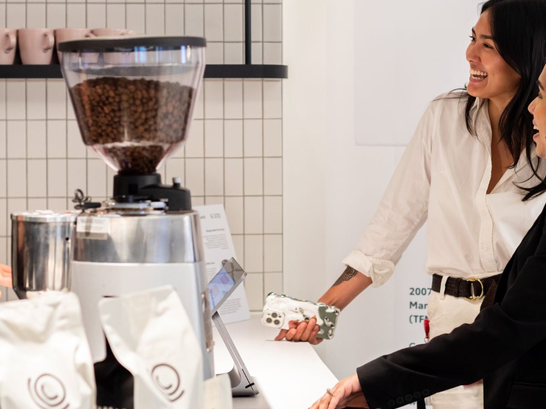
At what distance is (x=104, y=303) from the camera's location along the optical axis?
2.60 ft

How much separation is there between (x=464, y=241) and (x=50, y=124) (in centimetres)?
142

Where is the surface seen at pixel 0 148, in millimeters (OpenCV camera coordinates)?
(-918, -187, 2982)

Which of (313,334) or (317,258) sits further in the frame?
(317,258)

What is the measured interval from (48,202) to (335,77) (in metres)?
1.06

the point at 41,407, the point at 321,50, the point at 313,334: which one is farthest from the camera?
the point at 321,50

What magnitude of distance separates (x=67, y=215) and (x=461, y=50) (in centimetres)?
211

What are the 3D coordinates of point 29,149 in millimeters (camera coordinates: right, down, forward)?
(-821, -184, 2993)

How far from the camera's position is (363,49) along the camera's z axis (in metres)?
2.94

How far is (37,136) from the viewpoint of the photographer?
2.99 metres

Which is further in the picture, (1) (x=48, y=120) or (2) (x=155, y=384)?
(1) (x=48, y=120)

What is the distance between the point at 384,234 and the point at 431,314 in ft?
0.92

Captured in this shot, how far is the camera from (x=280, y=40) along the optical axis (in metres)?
3.08

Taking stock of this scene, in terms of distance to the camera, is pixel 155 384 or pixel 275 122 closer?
pixel 155 384

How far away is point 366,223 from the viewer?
9.84 feet

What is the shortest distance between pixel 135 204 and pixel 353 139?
81.6 inches

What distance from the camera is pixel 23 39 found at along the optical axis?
8.97ft

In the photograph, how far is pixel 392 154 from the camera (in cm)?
297

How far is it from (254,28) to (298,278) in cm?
88

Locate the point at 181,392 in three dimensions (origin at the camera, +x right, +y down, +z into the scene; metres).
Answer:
(-0.08, 0.17, 0.82)

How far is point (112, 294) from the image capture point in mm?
927

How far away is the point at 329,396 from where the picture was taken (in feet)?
5.53

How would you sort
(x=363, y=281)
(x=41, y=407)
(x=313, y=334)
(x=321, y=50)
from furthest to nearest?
1. (x=321, y=50)
2. (x=363, y=281)
3. (x=313, y=334)
4. (x=41, y=407)
